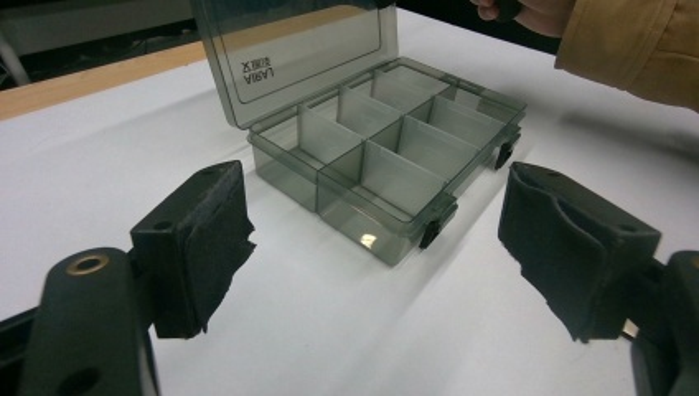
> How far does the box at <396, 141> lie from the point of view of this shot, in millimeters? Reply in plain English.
The box at <396, 141> appears at a camera distance of 280 mm.
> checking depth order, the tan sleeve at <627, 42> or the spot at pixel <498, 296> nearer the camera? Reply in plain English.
Comparing the tan sleeve at <627, 42> and the spot at pixel <498, 296>, the smaller distance from the camera belongs to the spot at pixel <498, 296>.
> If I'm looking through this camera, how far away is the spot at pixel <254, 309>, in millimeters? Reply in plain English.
The camera sees the spot at pixel <254, 309> at a depth of 191 mm.
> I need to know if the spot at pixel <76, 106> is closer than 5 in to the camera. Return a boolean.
false
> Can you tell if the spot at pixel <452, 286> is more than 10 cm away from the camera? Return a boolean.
true
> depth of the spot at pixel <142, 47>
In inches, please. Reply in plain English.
Looking through the camera, the spot at pixel <142, 47> is about 70.2 in away.
